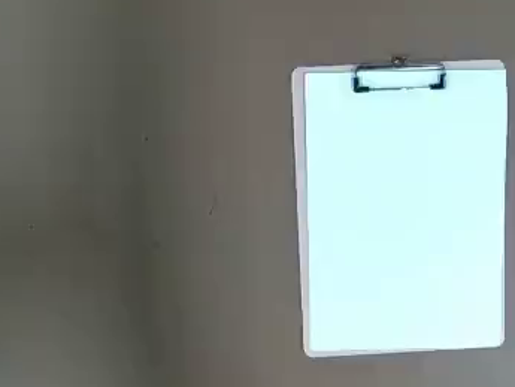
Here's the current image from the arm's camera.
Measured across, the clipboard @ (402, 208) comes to 22.2 cm.
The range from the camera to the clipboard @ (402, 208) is 61.6 cm.
